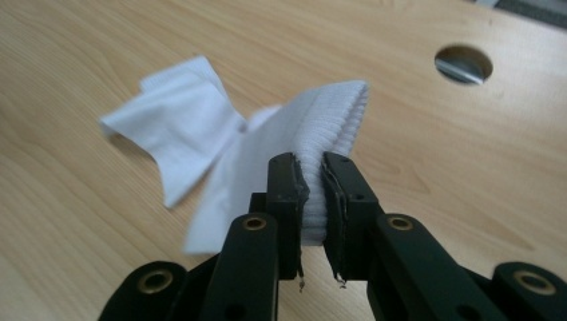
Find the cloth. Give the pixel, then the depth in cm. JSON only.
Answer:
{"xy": [314, 166], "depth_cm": 10.5}

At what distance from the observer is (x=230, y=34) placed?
0.31 m

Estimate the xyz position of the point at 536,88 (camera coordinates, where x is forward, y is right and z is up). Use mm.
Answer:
(246, 217, 61)

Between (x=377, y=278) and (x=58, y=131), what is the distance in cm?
31.1

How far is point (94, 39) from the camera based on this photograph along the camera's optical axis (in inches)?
12.64

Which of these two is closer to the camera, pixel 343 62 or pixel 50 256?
pixel 50 256

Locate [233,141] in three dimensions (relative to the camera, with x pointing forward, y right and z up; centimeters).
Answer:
(23.5, -4.0, 1.5)

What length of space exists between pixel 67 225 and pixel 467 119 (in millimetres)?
335

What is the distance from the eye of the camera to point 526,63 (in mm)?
258

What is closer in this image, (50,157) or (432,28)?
(50,157)

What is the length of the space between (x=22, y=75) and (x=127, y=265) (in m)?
0.25

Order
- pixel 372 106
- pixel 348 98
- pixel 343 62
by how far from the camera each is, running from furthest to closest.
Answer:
pixel 343 62 → pixel 372 106 → pixel 348 98

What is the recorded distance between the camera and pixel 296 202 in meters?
0.08

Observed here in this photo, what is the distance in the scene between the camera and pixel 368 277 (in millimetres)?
78

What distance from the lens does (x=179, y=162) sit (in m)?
0.24

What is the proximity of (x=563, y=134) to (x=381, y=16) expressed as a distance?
0.618ft

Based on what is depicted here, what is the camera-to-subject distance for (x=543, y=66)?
0.26 m

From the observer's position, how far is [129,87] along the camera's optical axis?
286 mm
